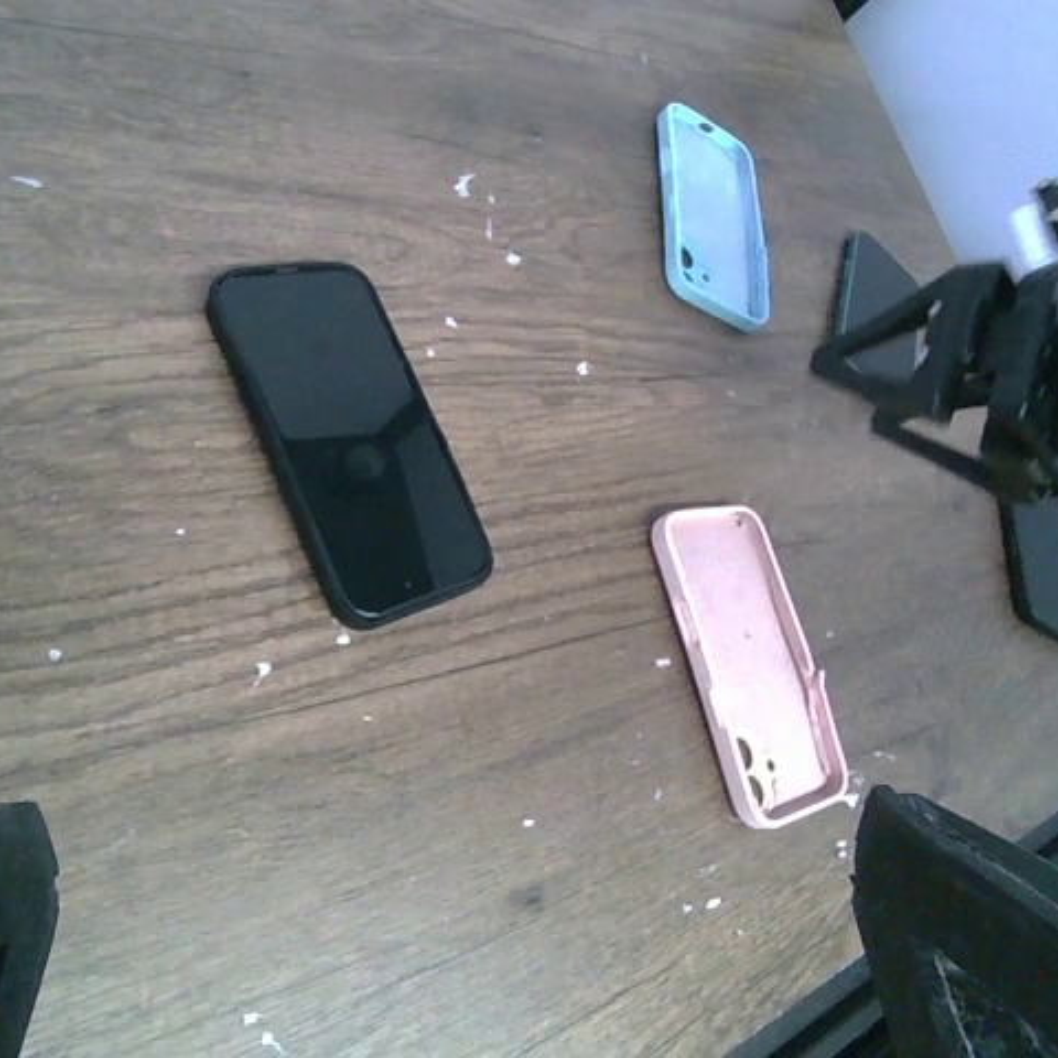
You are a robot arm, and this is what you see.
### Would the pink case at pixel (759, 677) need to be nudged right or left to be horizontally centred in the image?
left

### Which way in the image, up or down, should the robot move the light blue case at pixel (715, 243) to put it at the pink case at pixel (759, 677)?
down

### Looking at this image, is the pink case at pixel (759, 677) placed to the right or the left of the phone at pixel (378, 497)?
right

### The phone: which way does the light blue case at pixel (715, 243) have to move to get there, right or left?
left

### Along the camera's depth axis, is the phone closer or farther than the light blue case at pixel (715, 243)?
closer

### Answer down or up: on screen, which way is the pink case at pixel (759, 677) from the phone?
down

